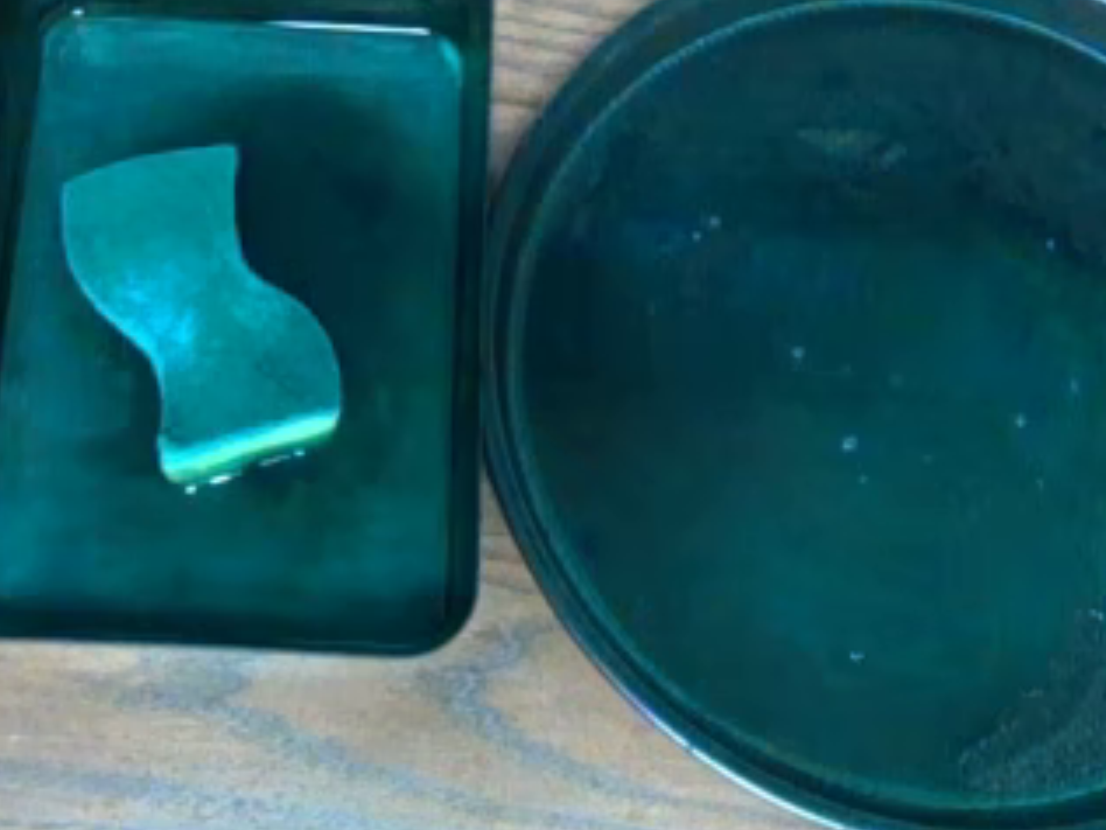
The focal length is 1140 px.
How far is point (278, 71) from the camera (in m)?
0.45
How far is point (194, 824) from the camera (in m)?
0.39
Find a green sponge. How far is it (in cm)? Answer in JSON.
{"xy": [232, 341], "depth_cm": 39.4}
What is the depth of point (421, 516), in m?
0.41
